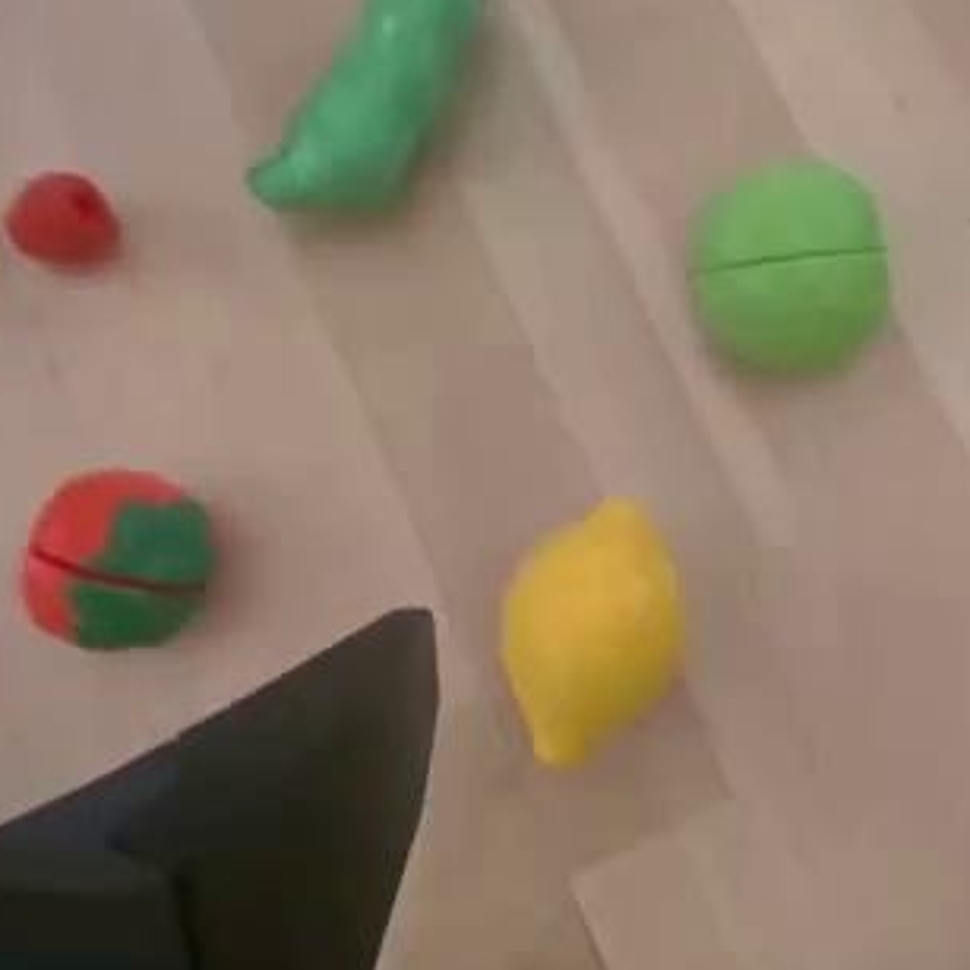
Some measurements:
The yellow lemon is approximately 4.3 cm in width.
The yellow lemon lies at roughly 22.3 cm from the camera.
